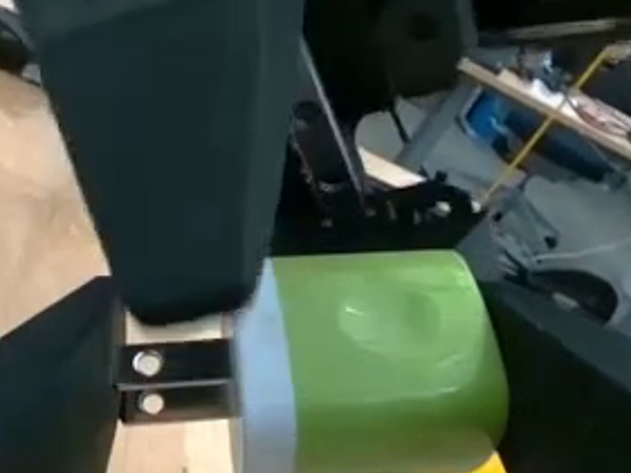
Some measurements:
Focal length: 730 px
Q: how far behind point 46,355, depth-wise, is point 279,229 in cm?
A: 9.1 cm
Q: Can you tell how far point 593,198 is from the camera in cm?
A: 440.6 cm
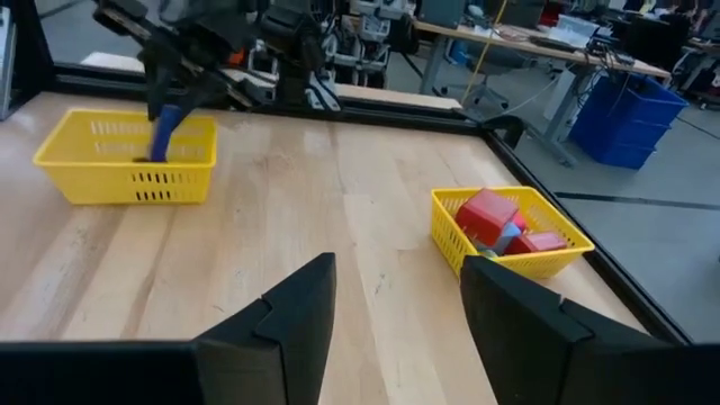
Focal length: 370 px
Q: Can you tell how far point 575,129 is from the camera in cm?
A: 307.0 cm
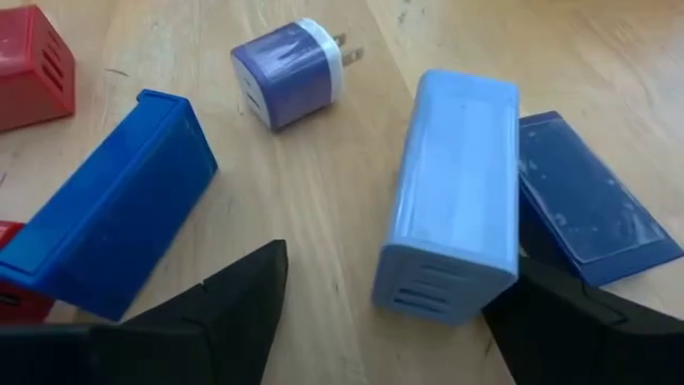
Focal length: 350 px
Q: Can you tell how far point 531,112 is from the camera in cm?
A: 15.0 cm
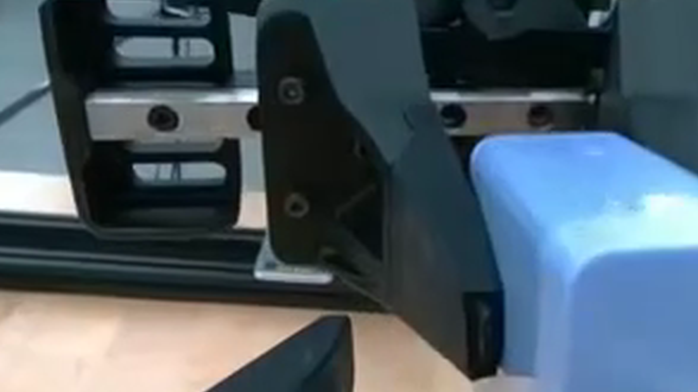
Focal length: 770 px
Q: Can you tell how far point 331,250 is from the camera in cm?
A: 16.3 cm
